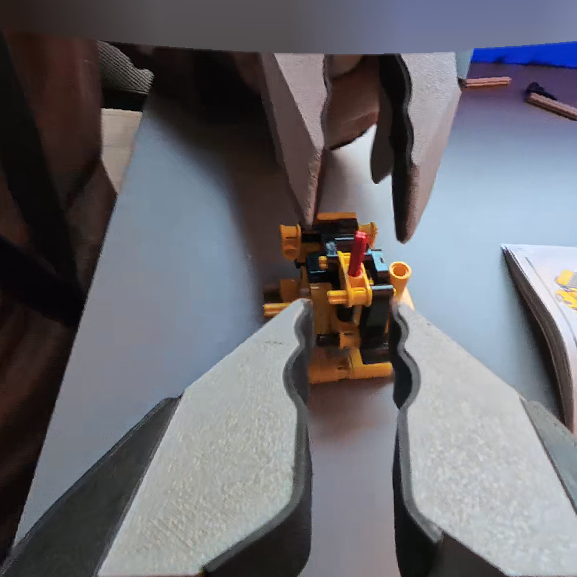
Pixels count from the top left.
(1) how far apart the surface at (214, 238) and the surface at (32, 144)
Tell me briefly.
Solution: approx 3.2 in
(2) Quick one: the surface at (64, 295) nearer the lens than the surface at (517, 128)? Reply YES or NO.
Solution: YES
(3) The surface at (137, 405) — depth? Tell me briefly.
Solution: About 7.4 in from the camera.
(4) Could you check if the surface at (112, 525) is closer to the camera than 5 in? Reply YES or NO.
Solution: YES
(5) Depth reading at the surface at (214, 238)? Tell me briefly.
Solution: Approximately 9.9 in.
